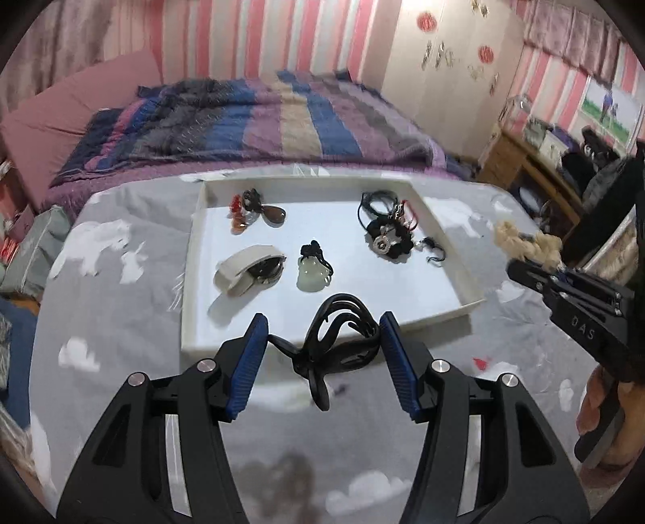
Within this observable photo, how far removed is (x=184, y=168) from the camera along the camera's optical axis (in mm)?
826

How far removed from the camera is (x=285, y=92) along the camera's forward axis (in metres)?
1.40

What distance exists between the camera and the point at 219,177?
0.37 meters

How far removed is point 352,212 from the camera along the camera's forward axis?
0.36 metres

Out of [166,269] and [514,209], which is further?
[514,209]

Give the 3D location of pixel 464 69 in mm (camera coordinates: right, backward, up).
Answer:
(1412, -1625, 1863)

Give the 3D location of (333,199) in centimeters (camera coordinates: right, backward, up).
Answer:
(1.8, -37.4, 8.8)

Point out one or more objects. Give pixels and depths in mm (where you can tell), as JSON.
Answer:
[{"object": "pale green carved pendant", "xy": [308, 274], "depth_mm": 273}, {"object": "shallow white tray", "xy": [193, 258], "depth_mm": 244}, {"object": "round metal pendant", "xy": [383, 238], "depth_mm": 312}, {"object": "cream-coloured band", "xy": [241, 270]}]

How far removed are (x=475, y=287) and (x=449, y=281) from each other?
0.04 meters

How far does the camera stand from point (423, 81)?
1.77 meters

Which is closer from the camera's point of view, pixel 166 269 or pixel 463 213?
pixel 166 269

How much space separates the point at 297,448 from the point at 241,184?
327mm

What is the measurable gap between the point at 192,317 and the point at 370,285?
197 mm

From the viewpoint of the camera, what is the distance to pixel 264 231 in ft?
1.03

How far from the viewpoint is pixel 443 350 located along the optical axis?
243mm

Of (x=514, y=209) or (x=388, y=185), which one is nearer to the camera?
(x=388, y=185)

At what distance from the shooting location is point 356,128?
1102mm

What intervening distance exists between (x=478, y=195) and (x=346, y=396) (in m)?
0.52
